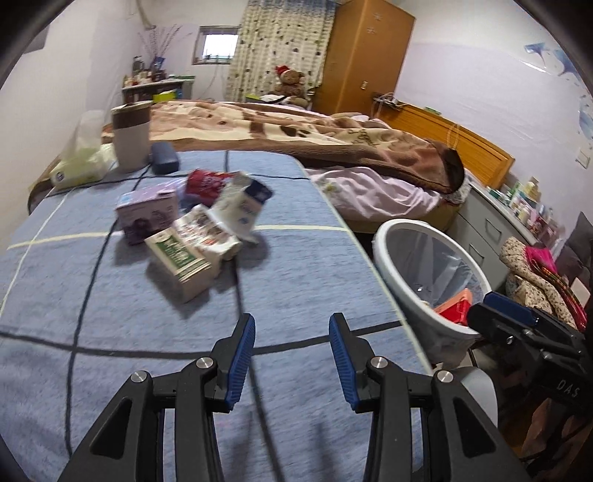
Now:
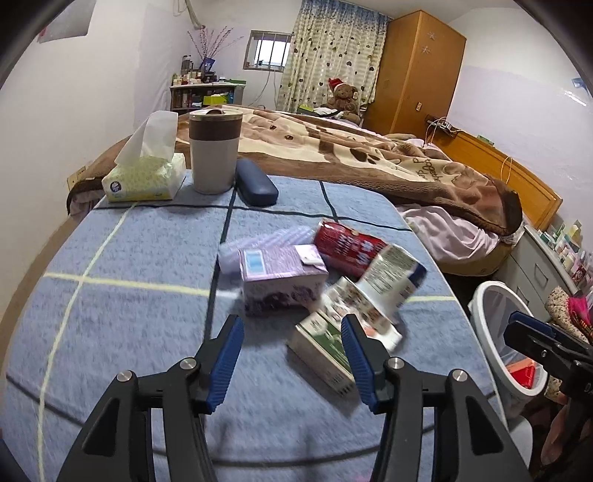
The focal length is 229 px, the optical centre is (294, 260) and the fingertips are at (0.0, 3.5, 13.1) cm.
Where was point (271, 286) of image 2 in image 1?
[134, 212]
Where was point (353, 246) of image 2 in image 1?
[214, 183]
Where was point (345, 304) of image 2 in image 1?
[196, 225]
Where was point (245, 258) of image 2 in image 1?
[121, 197]
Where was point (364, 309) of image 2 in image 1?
[210, 226]
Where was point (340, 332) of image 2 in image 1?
[179, 241]
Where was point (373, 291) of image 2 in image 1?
[218, 210]
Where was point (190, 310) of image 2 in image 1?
[93, 246]
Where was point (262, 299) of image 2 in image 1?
[130, 225]
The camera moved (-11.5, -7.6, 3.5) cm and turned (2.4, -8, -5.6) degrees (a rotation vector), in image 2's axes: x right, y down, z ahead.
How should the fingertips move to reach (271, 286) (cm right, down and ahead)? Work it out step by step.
Same point in image 1: (134, 212)
Lens distortion: too large to triangulate
Depth by eye ≈ 18.1 cm
Right of the camera = (x - centre x) × depth / focal length = (271 - 294) × 18.1 / 229 = -1.8 cm
Down from the camera = (y - centre y) × depth / focal length = (286 - 260) × 18.1 / 229 = 2.1 cm
Offset = (right, down, depth) - fingertips = (-1.8, 2.1, 18.1) - (0.0, 3.5, 13.1) = (-1.8, -1.4, 5.0) cm
Is that point where the fingertips would close? no
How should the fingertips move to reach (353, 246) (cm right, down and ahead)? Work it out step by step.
Same point in image 1: (214, 183)
Lens distortion: too large to triangulate
Depth by eye ≈ 24.0 cm
Right of the camera ≈ 6.4 cm
Down from the camera ≈ -1.5 cm
Offset = (right, down, depth) - fingertips = (6.4, -1.5, 24.0) - (0.0, 3.5, 13.1) = (6.4, -5.0, 10.9) cm
Is that point where the fingertips would close? no
